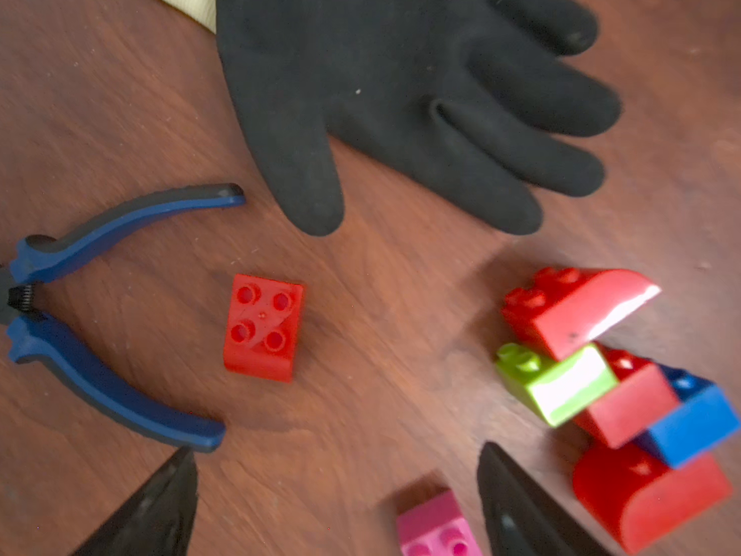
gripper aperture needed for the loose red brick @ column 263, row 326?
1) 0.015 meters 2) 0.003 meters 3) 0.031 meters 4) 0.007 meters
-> 3
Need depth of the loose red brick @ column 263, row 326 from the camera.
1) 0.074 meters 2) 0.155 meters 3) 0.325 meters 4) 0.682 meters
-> 2
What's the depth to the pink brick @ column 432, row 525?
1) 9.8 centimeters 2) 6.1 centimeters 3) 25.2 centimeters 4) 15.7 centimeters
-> 4
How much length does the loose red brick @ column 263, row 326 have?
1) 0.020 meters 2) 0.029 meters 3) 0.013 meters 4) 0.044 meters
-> 4
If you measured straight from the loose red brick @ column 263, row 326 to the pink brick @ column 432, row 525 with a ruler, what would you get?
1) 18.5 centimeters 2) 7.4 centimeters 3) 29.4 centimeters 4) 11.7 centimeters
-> 4
